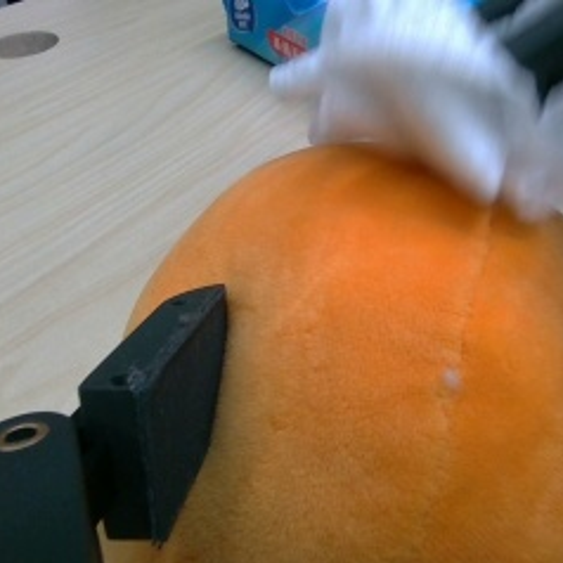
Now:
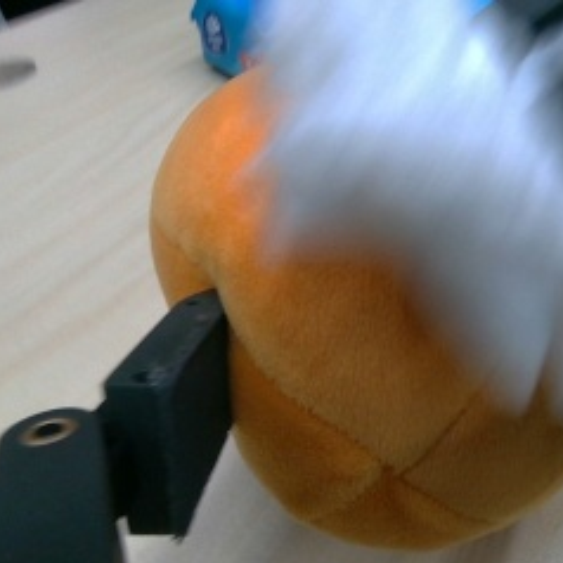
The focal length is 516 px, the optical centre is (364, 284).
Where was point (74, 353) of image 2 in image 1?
[110, 309]
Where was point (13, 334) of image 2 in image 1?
[47, 290]
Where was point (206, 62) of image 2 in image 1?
[231, 40]
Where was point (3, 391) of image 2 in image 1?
[40, 343]
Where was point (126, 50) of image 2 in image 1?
[148, 26]
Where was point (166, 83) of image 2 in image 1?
[191, 59]
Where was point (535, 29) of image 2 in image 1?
out of view
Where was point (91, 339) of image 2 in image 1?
[126, 296]
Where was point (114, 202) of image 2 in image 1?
[144, 168]
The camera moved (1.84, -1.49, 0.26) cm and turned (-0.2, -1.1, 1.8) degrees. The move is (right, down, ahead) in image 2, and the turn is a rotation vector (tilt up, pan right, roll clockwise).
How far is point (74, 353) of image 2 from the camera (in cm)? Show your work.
Same point in image 1: (110, 309)
Lens distortion: small
With the camera's turn undone = (110, 309) rotated by (0.2, 1.1, -1.8) degrees = (123, 315)
Disparity in x = 123 - 74 = 49 px
Pixels from centre = 123 - 364 = -241 px
Depth = (focal length × move right - pixels from centre × move ahead) / disparity = (516 × 1.84 - (-241) × 0.26) / 49 = (949.44 - (-62.66)) / 49 = 1012.1 / 49 = 20.7 cm
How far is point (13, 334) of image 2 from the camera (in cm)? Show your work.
Same point in image 1: (47, 290)
Lens distortion: small
With the camera's turn undone = (47, 290) rotated by (0.2, 1.1, -1.8) degrees = (61, 298)
Disparity in x = 61 - 13 = 48 px
Pixels from centre = 61 - 364 = -303 px
Depth = (focal length × move right - pixels from centre × move ahead) / disparity = (516 × 1.84 - (-303) × 0.26) / 48 = (949.44 - (-78.78)) / 48 = 1028.22 / 48 = 21.4 cm
